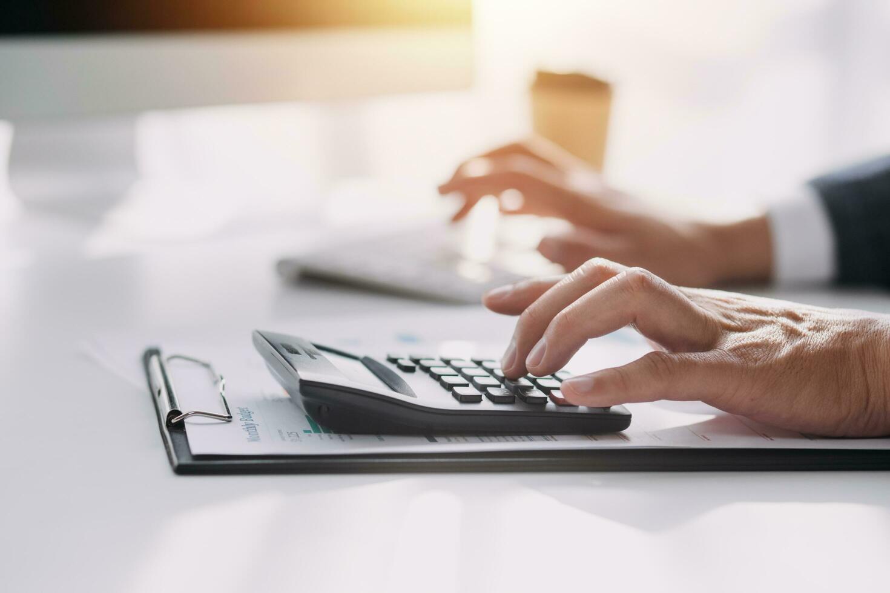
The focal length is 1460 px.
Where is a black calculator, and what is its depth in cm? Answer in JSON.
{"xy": [424, 392], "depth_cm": 71.1}
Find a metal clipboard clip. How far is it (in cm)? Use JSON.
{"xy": [170, 392], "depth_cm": 72.1}
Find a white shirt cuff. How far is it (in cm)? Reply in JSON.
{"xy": [802, 240], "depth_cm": 101.4}
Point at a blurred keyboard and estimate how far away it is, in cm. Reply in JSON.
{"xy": [404, 266], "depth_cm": 97.6}
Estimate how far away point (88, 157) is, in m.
1.22
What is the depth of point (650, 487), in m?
0.67
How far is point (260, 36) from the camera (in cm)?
98.9
